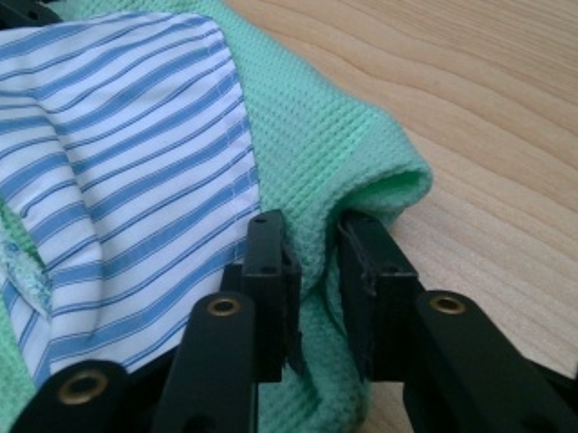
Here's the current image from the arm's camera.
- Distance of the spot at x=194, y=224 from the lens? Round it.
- About 4 inches
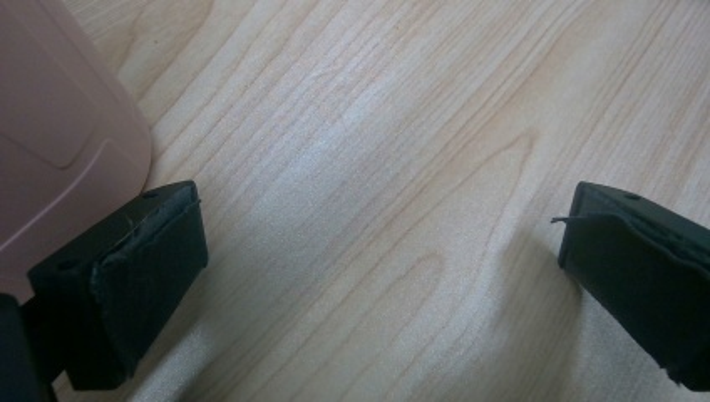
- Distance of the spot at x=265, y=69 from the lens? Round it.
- About 5 inches
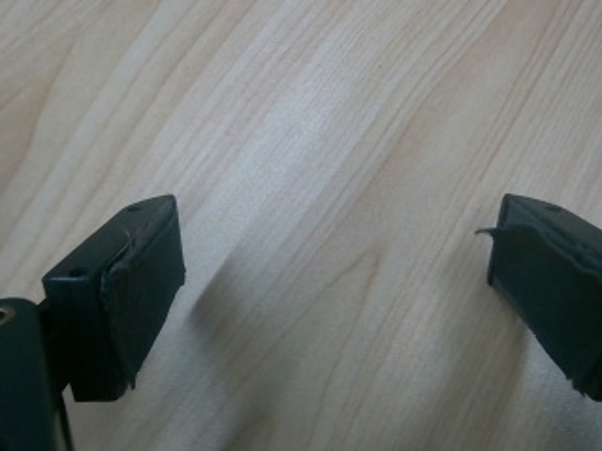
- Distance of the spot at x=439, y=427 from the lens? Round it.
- About 4 inches
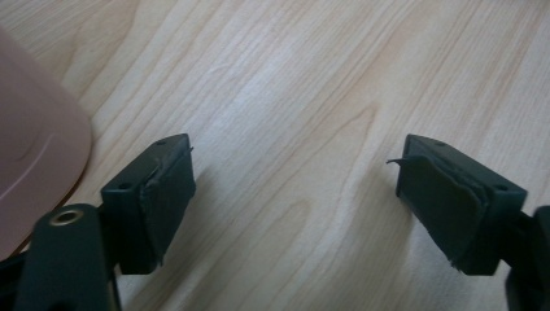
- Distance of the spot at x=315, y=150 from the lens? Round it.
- About 4 inches
